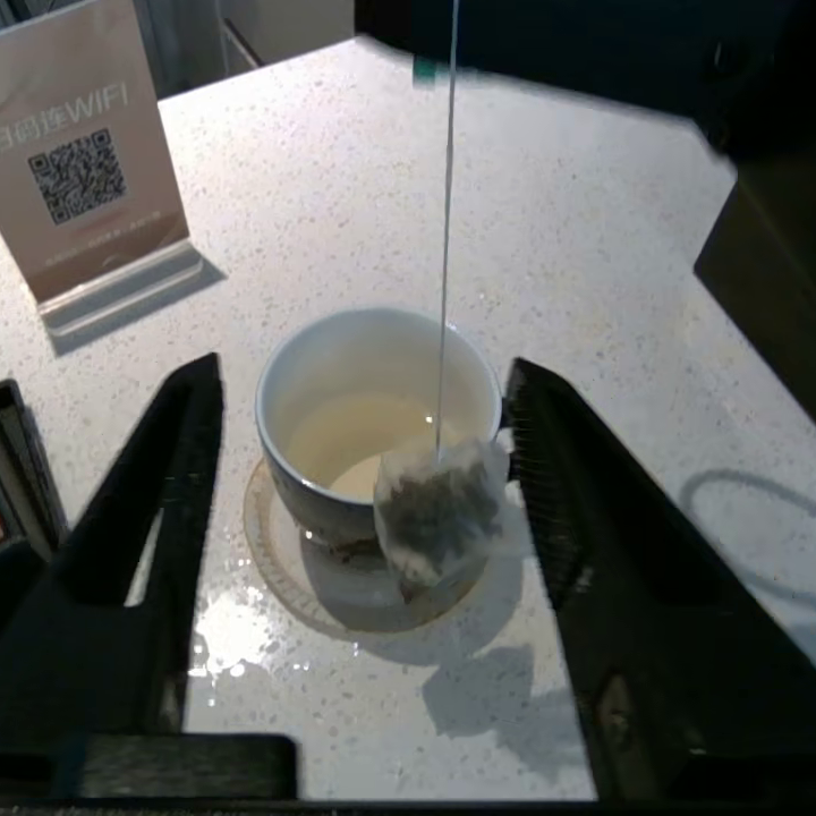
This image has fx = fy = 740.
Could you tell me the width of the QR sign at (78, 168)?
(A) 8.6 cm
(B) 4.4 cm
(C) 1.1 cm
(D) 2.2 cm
B
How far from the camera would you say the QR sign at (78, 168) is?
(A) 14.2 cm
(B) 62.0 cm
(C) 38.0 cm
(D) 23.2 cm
C
